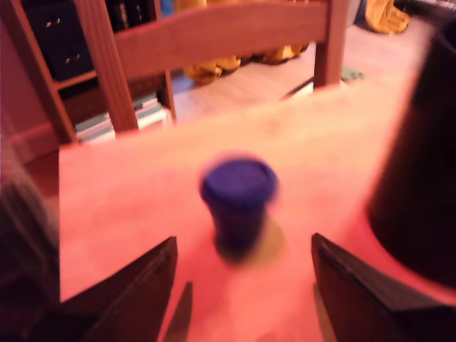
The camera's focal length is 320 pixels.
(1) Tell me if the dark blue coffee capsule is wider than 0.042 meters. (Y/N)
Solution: N
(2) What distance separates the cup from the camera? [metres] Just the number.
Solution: 0.132
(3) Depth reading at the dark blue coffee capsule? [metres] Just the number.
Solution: 0.134
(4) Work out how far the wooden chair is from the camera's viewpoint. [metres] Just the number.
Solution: 0.383
